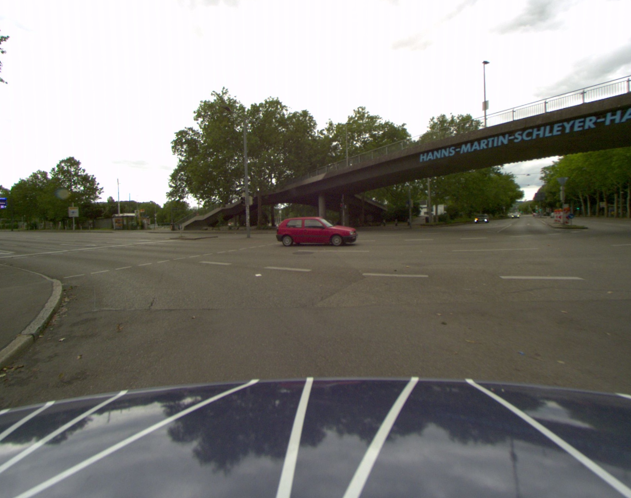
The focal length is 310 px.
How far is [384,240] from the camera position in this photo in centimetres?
1597

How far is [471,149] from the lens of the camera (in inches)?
779

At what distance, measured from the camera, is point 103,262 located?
12.6m

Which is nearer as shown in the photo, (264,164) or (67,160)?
(264,164)

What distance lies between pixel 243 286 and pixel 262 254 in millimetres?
5960

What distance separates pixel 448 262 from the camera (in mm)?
9017

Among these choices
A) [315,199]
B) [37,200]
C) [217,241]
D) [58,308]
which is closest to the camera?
[58,308]

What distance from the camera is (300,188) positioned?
36.1m

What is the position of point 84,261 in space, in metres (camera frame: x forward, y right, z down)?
(13.19, -9.87, 0.48)

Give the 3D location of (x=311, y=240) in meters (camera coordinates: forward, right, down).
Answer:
(14.78, -0.18, -0.46)

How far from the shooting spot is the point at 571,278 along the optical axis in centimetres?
673

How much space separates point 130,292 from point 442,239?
13.6 m

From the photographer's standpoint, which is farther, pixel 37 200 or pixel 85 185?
pixel 37 200

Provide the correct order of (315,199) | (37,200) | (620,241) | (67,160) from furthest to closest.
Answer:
1. (37,200)
2. (67,160)
3. (315,199)
4. (620,241)

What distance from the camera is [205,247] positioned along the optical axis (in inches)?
685

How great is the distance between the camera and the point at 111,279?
831cm

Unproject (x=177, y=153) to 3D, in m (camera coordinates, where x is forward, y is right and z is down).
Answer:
(46.19, -21.14, -14.73)

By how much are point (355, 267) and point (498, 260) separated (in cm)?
426

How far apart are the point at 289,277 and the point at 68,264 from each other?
9909mm

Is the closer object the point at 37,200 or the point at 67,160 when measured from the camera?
the point at 67,160

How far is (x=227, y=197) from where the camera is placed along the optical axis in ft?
112

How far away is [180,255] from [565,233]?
2026 cm

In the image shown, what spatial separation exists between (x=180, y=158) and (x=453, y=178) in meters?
41.0
